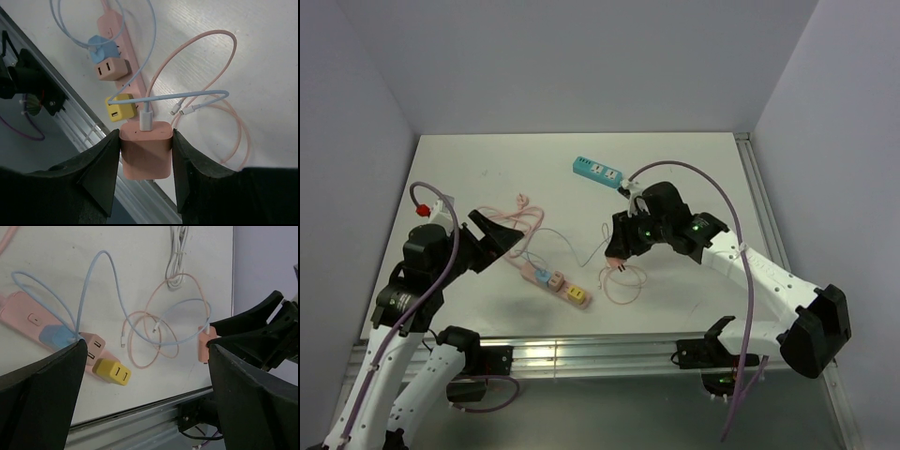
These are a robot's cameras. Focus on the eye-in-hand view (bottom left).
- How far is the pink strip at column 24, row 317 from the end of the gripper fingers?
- 218 millimetres.
